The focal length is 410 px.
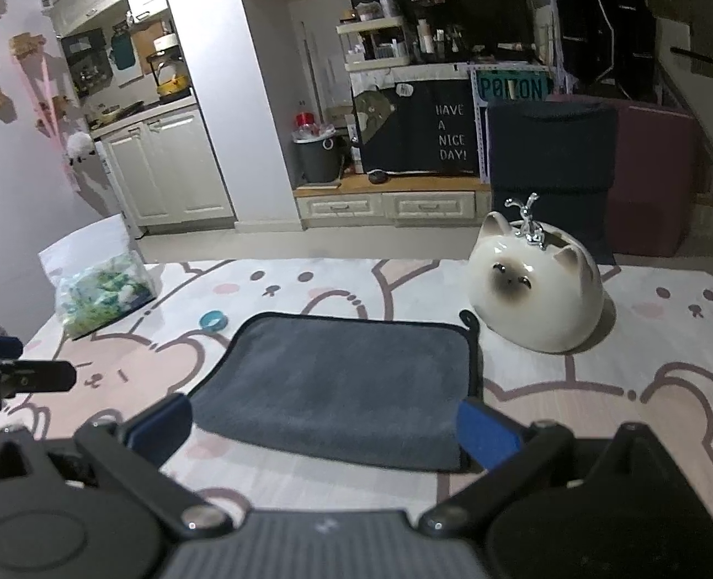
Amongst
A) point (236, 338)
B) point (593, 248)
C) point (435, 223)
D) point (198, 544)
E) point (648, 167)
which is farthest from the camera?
point (435, 223)

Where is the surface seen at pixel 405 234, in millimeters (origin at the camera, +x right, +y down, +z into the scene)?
(262, -293, 2151)

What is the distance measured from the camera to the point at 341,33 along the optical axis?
1742 millimetres

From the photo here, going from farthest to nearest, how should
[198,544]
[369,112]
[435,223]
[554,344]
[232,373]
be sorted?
1. [435,223]
2. [369,112]
3. [232,373]
4. [554,344]
5. [198,544]

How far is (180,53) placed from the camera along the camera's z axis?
2042mm

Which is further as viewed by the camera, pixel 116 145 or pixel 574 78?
pixel 116 145

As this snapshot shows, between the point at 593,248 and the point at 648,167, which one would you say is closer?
the point at 593,248

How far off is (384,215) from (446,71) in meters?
0.84

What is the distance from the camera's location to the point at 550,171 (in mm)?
1024

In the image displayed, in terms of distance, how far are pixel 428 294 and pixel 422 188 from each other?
1627mm

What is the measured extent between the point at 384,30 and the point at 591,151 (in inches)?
50.45

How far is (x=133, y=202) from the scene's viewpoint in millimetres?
2597

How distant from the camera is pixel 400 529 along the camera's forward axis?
0.05 metres

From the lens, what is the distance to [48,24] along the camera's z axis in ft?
2.46

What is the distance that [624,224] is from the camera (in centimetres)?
160.1

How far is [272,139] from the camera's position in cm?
208.0

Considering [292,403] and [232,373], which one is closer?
[292,403]

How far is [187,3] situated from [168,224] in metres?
1.55

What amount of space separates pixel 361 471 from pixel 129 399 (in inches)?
12.57

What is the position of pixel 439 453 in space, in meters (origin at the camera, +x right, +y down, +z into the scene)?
(0.072, 0.138, 0.324)

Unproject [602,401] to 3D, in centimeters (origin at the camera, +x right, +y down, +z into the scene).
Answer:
(25.5, 11.0, 35.5)

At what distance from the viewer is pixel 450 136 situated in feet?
6.31

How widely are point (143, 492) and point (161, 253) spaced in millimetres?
2741
